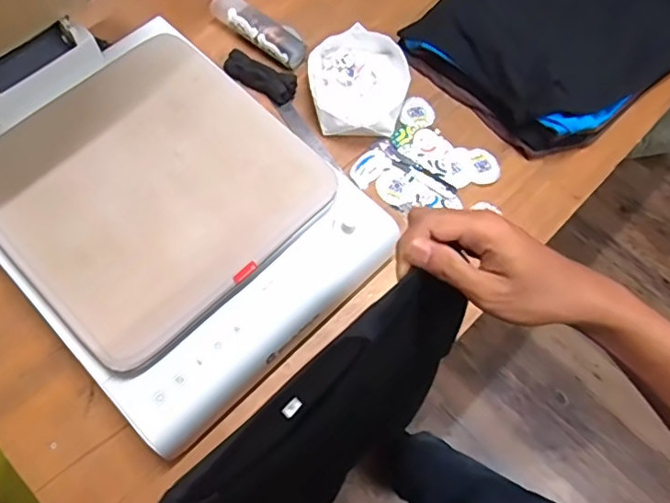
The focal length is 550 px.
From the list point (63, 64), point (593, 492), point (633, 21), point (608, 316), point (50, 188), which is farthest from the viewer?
point (593, 492)

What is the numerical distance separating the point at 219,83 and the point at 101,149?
0.195 metres

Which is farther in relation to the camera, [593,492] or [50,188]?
[593,492]

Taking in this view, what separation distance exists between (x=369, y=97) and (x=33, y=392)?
0.661 m

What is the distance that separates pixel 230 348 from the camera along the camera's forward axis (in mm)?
682

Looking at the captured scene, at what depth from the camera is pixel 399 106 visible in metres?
0.879

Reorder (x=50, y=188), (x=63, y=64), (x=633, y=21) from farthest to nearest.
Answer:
1. (x=633, y=21)
2. (x=63, y=64)
3. (x=50, y=188)

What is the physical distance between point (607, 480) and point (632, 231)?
0.748 m

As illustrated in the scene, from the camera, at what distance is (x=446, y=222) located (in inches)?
14.89

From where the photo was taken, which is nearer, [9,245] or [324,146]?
[9,245]

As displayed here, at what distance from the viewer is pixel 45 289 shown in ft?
2.202

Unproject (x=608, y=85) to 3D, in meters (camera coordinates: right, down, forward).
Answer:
(0.561, -0.339, 1.150)

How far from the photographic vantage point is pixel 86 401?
0.715 m

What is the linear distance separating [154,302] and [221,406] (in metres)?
0.154

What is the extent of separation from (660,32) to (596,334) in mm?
903

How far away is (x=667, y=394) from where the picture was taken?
0.387 metres

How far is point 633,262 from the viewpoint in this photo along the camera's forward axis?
170.6 cm

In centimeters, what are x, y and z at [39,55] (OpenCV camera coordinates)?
(-43.8, -28.9, 80.2)

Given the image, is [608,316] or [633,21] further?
[633,21]

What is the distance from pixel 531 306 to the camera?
37.3 cm

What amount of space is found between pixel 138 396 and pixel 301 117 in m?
0.507

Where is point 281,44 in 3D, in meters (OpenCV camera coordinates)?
(-0.089, -0.345, 0.920)

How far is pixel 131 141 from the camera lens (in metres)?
0.762
